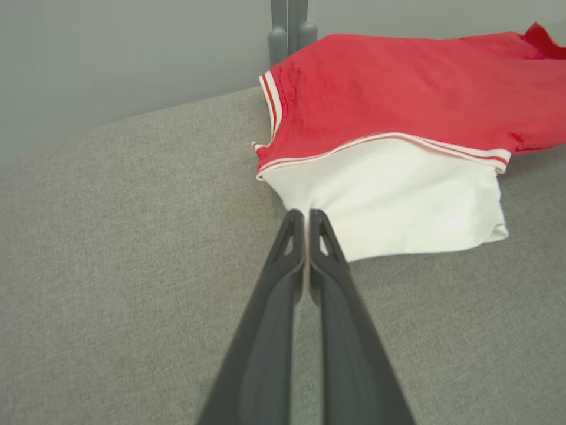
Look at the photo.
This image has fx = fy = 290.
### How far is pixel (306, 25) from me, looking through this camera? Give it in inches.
Around 23.2 inches

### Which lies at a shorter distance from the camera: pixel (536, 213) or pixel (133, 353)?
Pixel (133, 353)

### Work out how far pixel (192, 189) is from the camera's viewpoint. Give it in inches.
Around 11.3 inches

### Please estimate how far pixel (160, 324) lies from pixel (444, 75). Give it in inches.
Around 14.7 inches

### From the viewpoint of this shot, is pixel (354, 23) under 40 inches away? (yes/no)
Yes

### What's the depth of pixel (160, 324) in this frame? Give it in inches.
Around 9.4 inches

